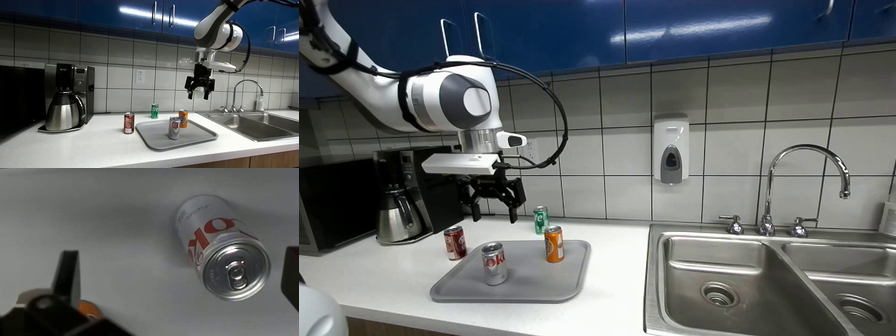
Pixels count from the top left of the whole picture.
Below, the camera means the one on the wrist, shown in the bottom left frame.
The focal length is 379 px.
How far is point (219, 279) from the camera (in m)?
0.298
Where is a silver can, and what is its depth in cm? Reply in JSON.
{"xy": [216, 237], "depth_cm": 29.8}
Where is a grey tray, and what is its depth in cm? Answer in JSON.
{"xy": [96, 194], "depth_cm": 37.6}
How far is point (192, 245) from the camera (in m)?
0.322
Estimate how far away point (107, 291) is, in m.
0.424
